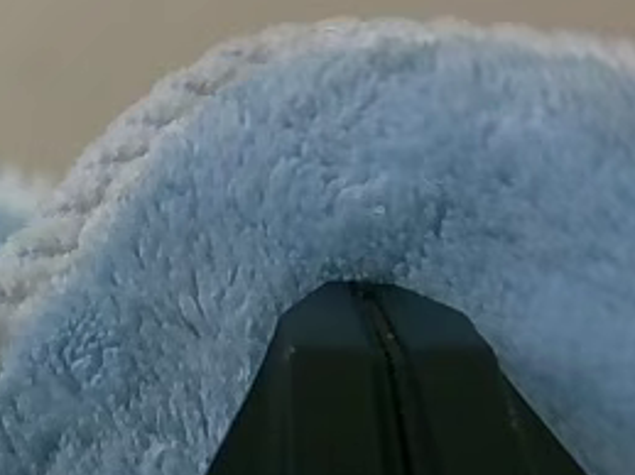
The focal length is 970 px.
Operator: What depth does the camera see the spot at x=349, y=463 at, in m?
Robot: 0.067 meters
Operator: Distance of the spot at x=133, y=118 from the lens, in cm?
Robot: 10.4 centimeters
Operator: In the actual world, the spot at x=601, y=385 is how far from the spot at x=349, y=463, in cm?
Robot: 3.7 centimeters
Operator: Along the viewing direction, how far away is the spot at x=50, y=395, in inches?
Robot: 3.5 inches
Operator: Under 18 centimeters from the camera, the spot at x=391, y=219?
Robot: yes
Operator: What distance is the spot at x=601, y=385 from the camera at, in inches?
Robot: 3.7 inches
